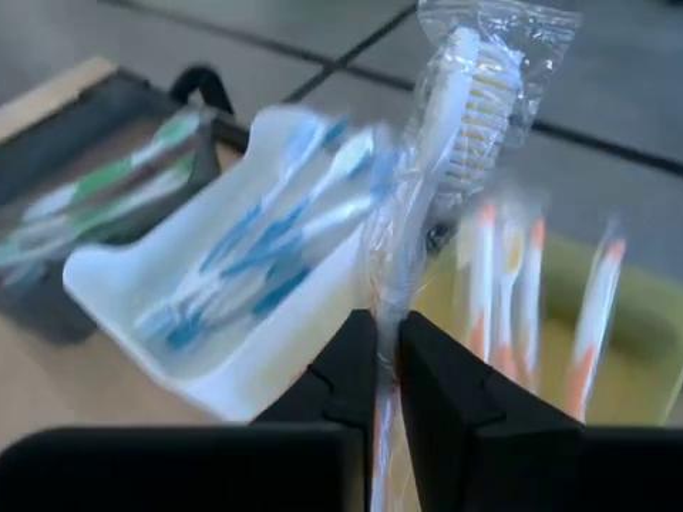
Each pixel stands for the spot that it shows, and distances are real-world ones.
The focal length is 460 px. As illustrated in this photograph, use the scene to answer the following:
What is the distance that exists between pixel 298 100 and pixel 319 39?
53.0cm

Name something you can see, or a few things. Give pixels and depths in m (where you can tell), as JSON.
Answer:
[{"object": "yellow bin", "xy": [646, 334], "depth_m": 0.250}, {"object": "wrapped orange-bristled plastic toothbrush", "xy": [440, 158]}]

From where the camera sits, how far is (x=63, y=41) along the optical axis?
267.7 cm

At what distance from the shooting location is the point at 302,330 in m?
0.269

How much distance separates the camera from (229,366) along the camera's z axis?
23.5cm

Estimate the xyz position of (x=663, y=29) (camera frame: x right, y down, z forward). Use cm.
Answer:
(139.5, -98.2, 195.9)

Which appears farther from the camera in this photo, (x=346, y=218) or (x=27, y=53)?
(x=27, y=53)

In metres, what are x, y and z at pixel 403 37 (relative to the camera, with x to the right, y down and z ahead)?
(0.296, -1.044, 2.189)

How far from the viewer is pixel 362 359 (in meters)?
0.079

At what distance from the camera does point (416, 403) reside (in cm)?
8.6

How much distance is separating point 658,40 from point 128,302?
2383 mm

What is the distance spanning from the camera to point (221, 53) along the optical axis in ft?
7.670

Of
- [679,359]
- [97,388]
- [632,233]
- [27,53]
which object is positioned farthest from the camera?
[27,53]

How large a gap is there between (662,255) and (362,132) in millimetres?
1325

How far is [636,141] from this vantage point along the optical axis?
1.561 metres

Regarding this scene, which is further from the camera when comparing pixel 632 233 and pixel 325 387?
pixel 632 233

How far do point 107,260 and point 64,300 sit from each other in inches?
2.27

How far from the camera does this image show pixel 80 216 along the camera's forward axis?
36.3cm
